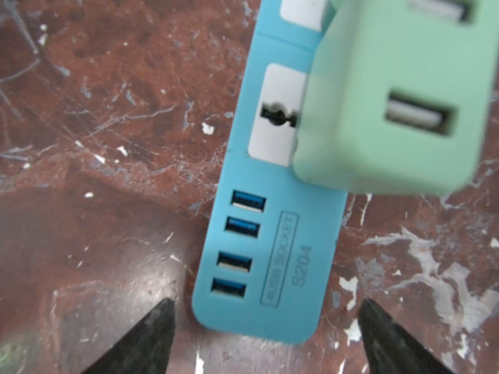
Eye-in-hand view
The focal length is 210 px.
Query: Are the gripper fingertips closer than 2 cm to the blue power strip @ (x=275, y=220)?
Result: No.
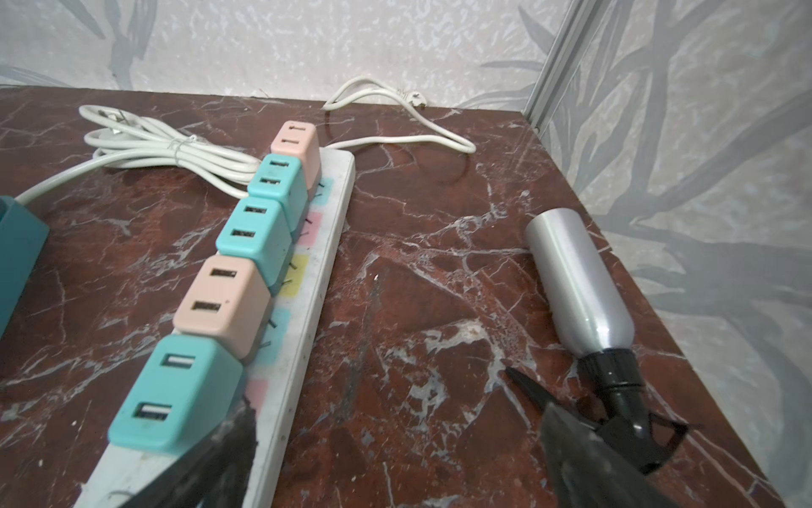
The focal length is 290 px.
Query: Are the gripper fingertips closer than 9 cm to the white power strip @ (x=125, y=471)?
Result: No.
